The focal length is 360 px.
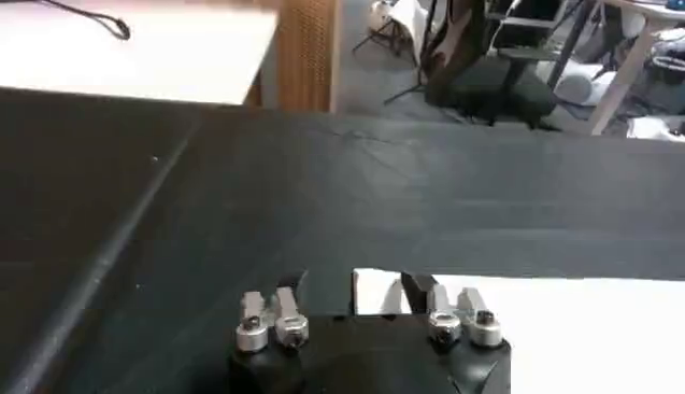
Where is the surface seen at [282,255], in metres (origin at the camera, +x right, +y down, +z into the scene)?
(-0.043, 0.042, 0.253)

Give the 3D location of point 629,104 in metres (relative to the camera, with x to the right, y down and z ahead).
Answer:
(1.920, -0.615, 2.368)

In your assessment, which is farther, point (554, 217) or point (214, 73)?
point (214, 73)

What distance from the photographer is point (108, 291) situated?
21.8cm

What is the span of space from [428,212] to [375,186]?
0.172 ft

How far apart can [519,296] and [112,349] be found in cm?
24.8

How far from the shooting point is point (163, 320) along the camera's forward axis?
20.7 cm

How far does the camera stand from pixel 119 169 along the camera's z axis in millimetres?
309

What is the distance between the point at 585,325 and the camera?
0.721 feet

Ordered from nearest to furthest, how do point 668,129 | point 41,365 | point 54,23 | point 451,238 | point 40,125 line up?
point 41,365, point 451,238, point 40,125, point 54,23, point 668,129

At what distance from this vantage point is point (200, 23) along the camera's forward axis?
2.237 ft

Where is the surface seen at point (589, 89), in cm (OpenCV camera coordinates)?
(158.5, -68.6, 226.6)

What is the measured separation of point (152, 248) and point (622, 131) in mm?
2532

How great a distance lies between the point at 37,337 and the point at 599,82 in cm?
289.8

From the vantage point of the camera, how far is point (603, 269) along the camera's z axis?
0.27 meters

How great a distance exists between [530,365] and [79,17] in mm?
847

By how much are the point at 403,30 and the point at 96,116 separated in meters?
3.02

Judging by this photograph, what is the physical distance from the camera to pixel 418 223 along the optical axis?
289 mm

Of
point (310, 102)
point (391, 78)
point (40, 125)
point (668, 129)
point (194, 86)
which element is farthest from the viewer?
point (391, 78)

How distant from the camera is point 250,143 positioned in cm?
35.7

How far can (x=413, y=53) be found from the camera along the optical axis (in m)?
3.13

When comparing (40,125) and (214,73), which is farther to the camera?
(214,73)

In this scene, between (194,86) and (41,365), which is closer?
(41,365)
